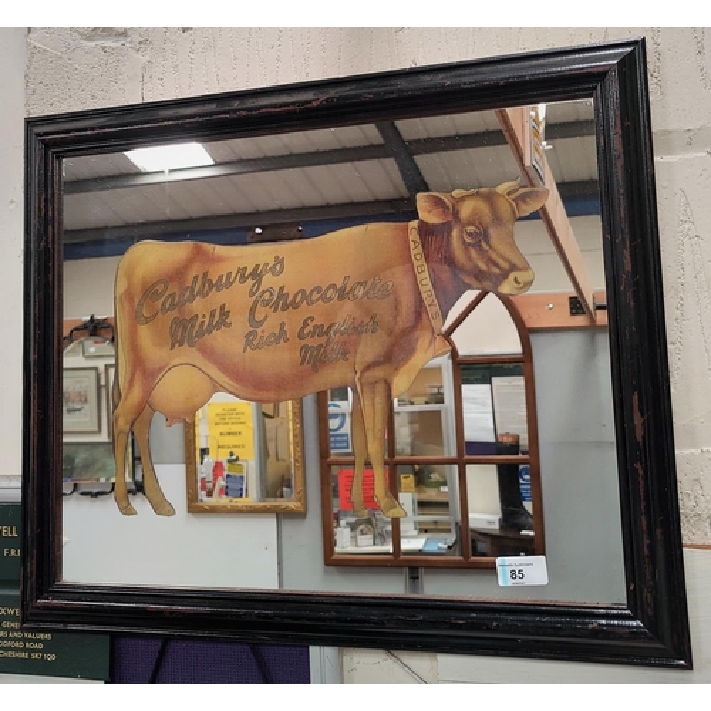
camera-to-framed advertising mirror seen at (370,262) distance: 1084 millimeters
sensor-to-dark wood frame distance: 1016 millimeters
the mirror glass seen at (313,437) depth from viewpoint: 1086 millimeters
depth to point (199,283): 1125 millimeters
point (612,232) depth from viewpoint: 1026 millimeters
